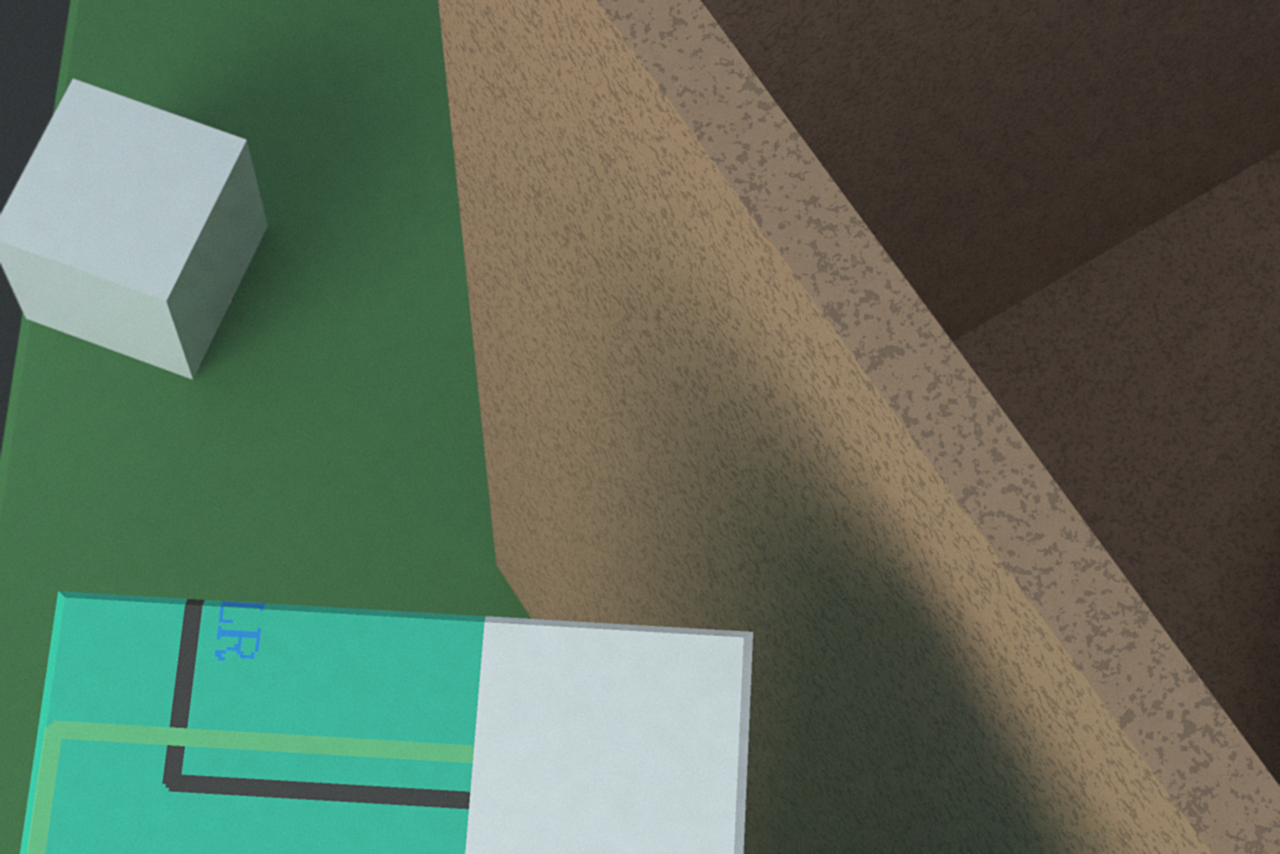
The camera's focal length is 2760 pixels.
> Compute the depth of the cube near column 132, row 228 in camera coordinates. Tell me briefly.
About 441 millimeters.
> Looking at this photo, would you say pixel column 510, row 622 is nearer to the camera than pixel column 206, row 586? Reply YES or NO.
YES
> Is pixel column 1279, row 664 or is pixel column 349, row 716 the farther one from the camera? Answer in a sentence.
My answer is pixel column 1279, row 664.
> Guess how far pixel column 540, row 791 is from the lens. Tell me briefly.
225 millimeters.
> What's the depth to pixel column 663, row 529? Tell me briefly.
Roughly 326 millimeters from the viewpoint.
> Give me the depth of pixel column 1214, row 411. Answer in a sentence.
It's 462 millimeters away.
